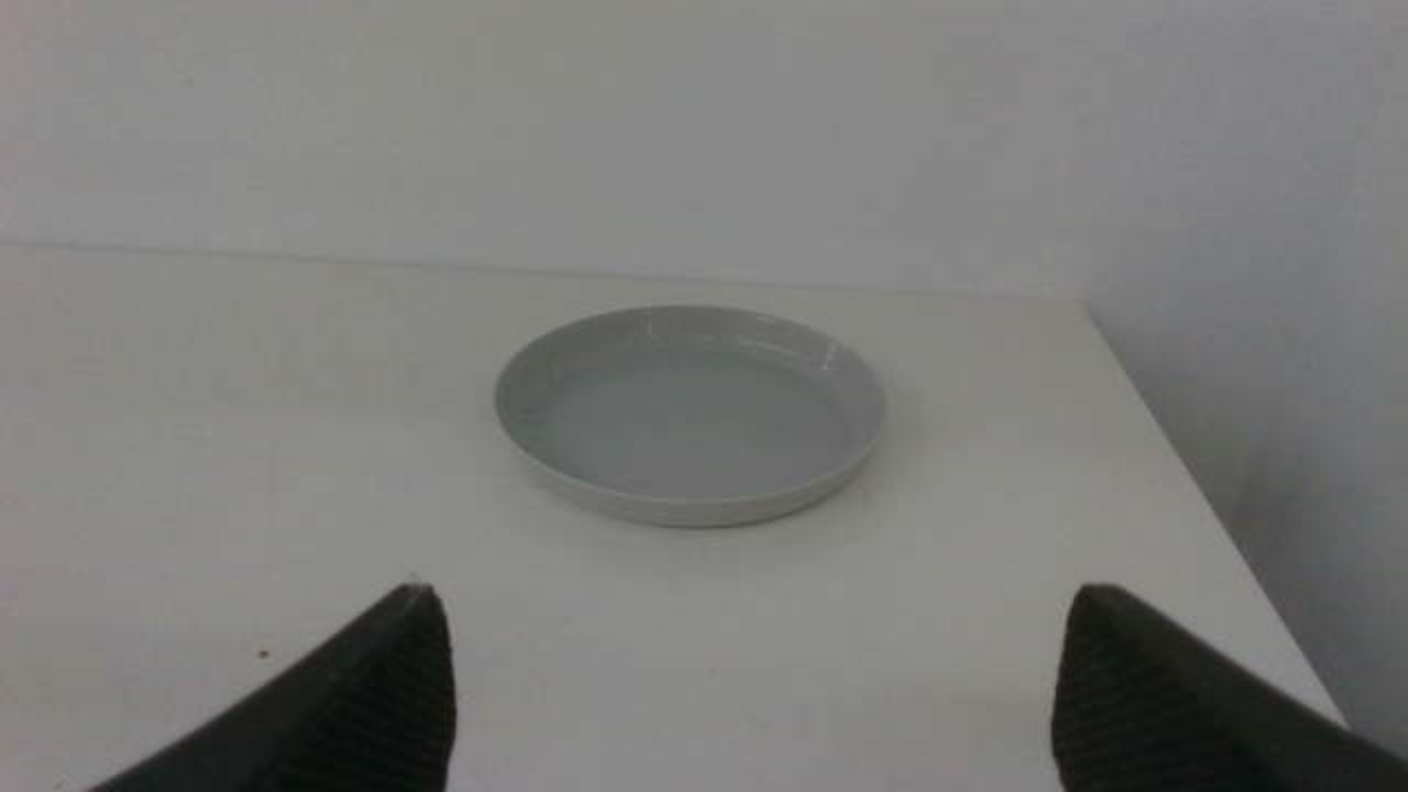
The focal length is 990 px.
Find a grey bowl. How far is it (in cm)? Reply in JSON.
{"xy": [691, 414], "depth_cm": 47.8}
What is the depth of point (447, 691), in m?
0.116
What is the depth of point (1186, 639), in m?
0.102
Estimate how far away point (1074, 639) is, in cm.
11.5
